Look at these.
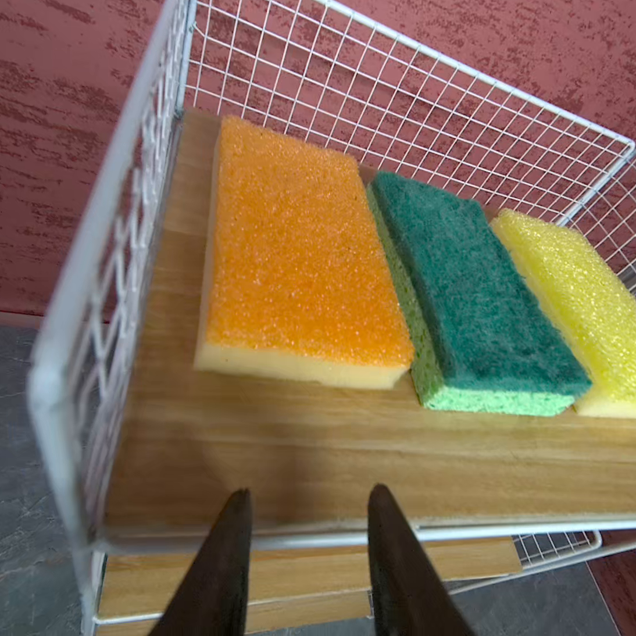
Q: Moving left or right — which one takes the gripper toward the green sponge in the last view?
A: Right
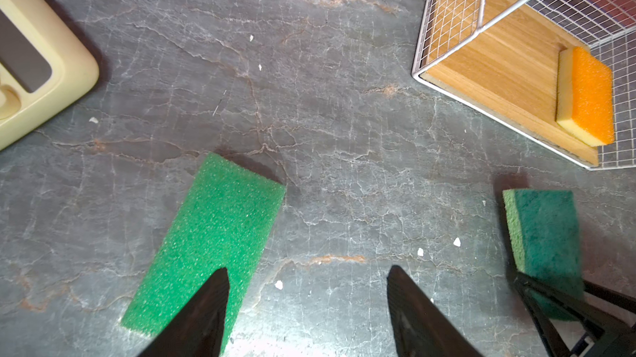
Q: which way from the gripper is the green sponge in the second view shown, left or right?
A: Left
